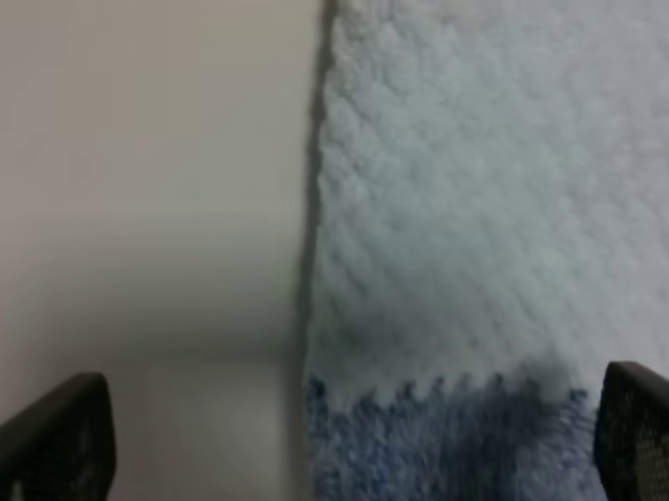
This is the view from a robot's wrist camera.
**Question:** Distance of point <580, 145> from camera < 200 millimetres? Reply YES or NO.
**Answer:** YES

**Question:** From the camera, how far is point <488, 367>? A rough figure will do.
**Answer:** 138 millimetres

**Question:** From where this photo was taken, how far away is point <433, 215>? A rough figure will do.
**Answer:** 124 millimetres

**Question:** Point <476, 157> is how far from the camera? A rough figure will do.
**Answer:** 123 millimetres

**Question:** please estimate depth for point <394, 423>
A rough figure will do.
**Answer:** 137 millimetres

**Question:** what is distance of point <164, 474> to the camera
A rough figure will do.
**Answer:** 155 millimetres

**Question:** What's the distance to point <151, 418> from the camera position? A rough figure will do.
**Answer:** 149 millimetres

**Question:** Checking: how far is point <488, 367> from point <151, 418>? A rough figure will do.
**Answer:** 78 millimetres

